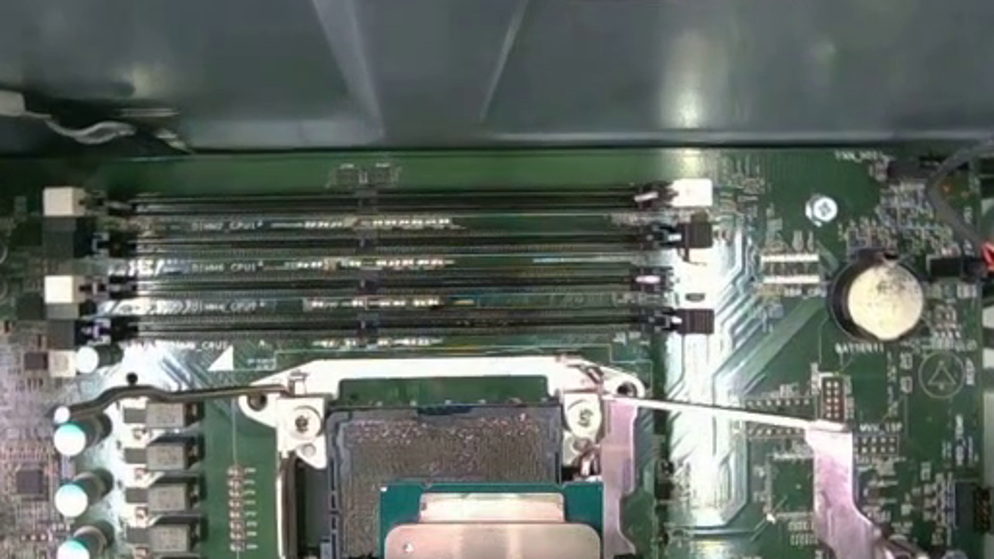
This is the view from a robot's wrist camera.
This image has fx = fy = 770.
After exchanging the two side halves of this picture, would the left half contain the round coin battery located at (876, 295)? Yes
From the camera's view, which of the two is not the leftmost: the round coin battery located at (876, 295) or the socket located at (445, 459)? The round coin battery
